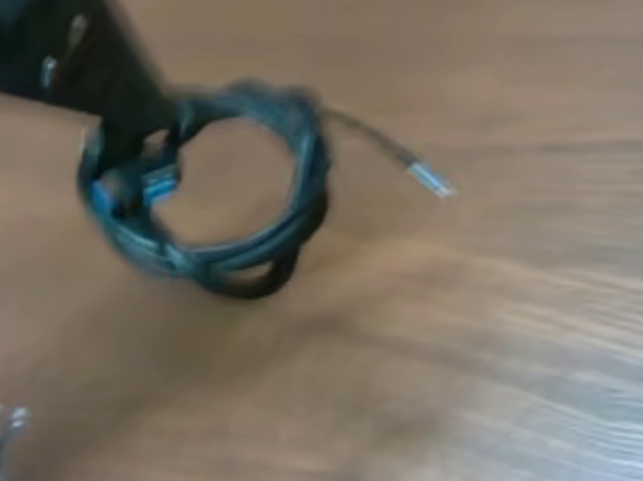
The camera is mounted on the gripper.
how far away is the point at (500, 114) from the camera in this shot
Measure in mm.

The point at (500, 114) sits about 562 mm away.

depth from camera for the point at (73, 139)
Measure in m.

Somewhere near 0.754 m.

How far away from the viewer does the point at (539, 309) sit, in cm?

Roughly 47.2 cm.

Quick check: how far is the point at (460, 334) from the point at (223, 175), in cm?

~26.4 cm

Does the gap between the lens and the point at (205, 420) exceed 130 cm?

No

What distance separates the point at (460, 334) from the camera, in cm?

It's roughly 48.5 cm from the lens.

